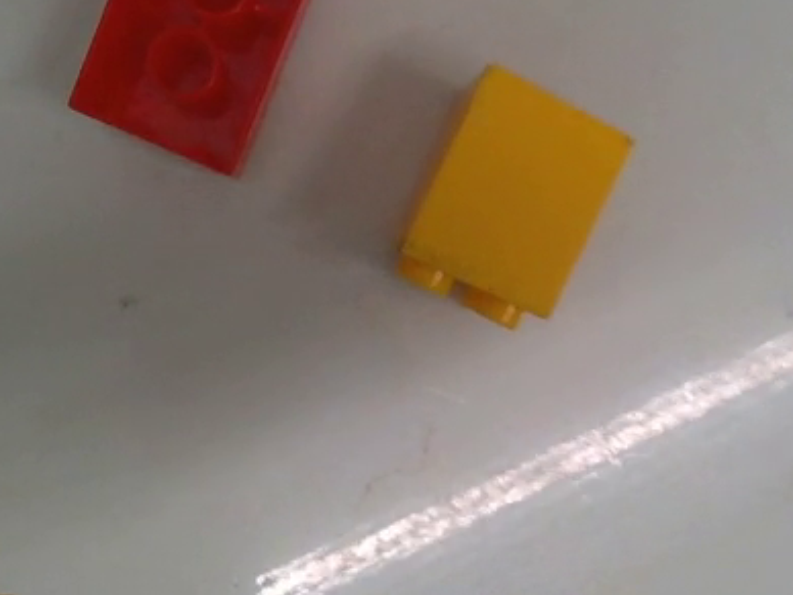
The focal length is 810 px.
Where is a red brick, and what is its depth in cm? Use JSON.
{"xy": [215, 3], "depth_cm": 14.6}
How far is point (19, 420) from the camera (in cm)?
17.4
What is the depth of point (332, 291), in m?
0.179
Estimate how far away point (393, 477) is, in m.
0.187
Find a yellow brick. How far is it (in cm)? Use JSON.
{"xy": [516, 197], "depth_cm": 15.0}
